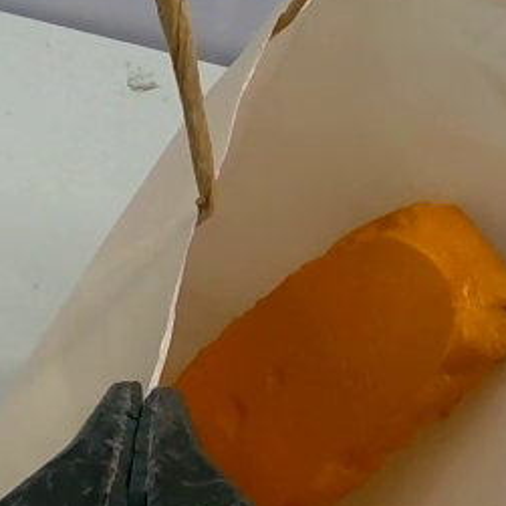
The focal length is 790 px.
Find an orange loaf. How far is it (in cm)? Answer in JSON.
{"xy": [373, 339], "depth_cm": 29.6}
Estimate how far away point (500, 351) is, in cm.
27.9
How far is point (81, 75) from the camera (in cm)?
66.3
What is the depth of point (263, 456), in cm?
33.1
